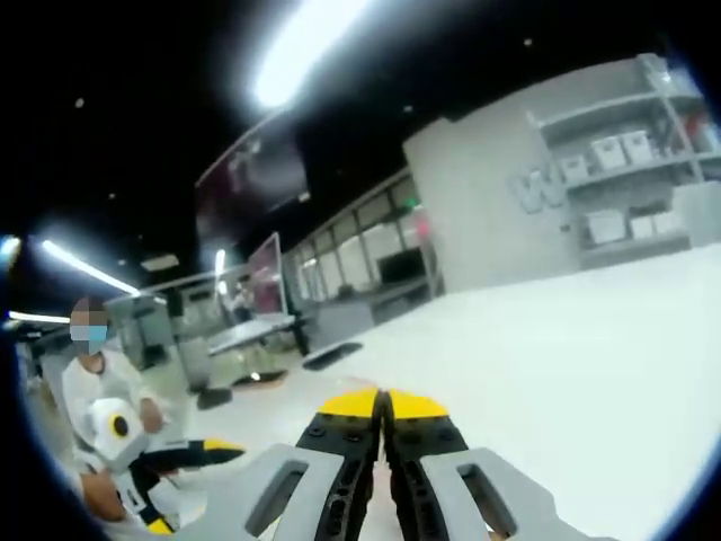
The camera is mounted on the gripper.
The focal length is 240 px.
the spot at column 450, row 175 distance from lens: 9 ft
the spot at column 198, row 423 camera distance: 1 ft
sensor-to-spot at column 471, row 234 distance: 9 ft
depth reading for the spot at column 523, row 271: 8 ft
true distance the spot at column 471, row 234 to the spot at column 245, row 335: 9 ft
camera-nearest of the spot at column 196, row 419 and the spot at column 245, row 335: The spot at column 196, row 419
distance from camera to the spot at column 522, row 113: 6 ft
